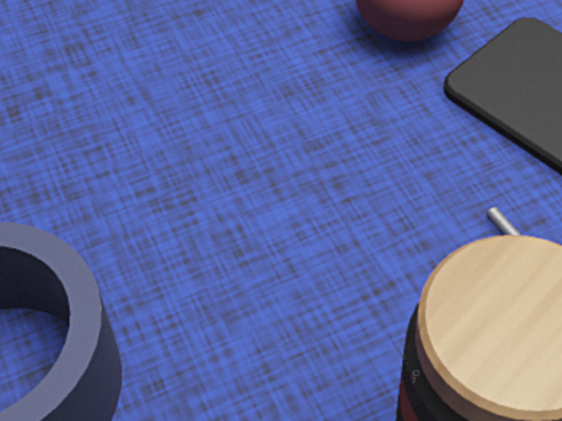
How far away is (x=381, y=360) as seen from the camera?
16.23 inches

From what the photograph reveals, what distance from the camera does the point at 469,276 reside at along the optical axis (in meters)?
0.291

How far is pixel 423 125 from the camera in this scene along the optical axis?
489 millimetres

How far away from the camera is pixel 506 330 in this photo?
0.279 metres

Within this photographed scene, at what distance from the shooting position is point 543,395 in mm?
267

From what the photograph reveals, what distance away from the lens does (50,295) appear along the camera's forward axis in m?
0.416
